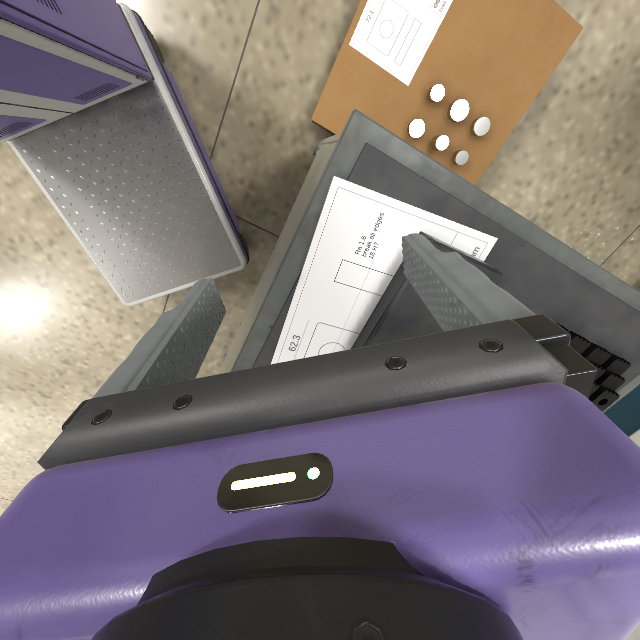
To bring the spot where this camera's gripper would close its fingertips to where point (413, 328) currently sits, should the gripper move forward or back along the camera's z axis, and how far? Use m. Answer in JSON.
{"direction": "forward", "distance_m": 0.197}

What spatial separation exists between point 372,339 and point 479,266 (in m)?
0.15

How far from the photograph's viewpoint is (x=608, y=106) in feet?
3.60

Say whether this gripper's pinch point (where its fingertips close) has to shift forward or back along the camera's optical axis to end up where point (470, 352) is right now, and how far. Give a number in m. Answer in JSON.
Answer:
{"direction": "back", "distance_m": 0.117}

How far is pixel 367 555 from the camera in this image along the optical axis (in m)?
0.04

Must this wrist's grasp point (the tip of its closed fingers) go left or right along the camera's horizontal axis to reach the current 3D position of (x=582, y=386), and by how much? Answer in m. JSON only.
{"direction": "right", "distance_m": 0.068}

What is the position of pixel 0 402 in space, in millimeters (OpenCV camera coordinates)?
(-1692, 437, 1642)

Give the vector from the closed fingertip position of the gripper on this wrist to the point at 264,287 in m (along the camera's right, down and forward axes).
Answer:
(-0.118, -0.047, 0.514)

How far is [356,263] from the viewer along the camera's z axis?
0.38m

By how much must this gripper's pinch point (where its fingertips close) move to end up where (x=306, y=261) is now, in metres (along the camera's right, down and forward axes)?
(-0.010, -0.045, 0.191)

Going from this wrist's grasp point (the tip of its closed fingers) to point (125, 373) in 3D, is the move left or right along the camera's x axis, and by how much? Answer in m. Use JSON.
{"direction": "left", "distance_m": 0.062}

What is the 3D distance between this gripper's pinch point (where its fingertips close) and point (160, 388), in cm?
11.8

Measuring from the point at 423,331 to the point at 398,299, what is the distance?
58 mm

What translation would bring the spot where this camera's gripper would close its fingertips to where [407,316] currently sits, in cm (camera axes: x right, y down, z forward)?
(11.1, 2.2, 18.8)

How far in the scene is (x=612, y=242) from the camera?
4.409 ft

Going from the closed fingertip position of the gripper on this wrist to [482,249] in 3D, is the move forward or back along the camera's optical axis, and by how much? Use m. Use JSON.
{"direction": "forward", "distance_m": 0.193}

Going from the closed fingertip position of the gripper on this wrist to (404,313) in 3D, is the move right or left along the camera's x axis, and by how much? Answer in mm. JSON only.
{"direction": "right", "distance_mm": 107}

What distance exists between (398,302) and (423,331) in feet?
0.18

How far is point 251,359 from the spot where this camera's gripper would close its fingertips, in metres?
0.29

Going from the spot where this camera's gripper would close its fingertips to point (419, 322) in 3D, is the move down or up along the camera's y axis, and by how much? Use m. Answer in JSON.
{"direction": "down", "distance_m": 0.029}
